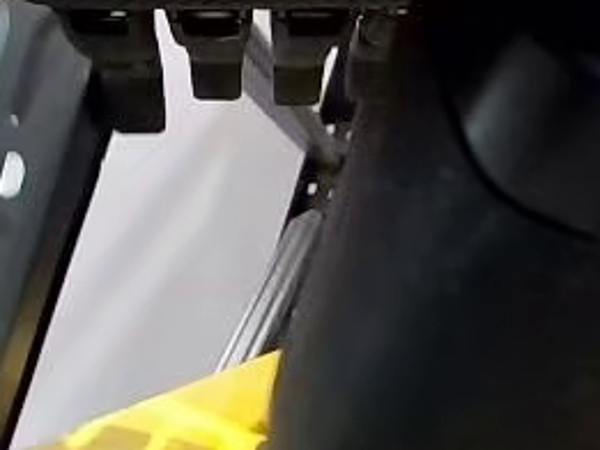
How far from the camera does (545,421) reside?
0.069m

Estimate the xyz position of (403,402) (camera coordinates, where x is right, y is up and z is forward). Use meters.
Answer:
(0.010, -0.017, 0.071)

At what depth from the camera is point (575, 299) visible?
0.206ft

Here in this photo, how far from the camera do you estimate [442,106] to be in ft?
0.202

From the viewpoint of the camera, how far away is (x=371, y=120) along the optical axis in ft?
0.229

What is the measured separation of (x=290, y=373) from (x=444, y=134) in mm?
35

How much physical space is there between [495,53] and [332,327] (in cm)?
3.3

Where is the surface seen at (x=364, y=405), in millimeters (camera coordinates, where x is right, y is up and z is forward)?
(6, -18, 73)

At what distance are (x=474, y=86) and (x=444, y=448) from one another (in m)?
0.036

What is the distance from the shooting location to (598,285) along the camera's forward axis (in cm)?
6.2

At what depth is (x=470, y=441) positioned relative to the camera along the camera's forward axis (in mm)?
71

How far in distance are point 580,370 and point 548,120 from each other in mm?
24

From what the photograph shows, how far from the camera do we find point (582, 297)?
6.3 cm

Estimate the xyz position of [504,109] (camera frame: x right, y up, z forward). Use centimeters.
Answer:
(1.7, 1.0, 5.8)

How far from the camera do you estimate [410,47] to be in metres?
0.065

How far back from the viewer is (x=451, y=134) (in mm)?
61
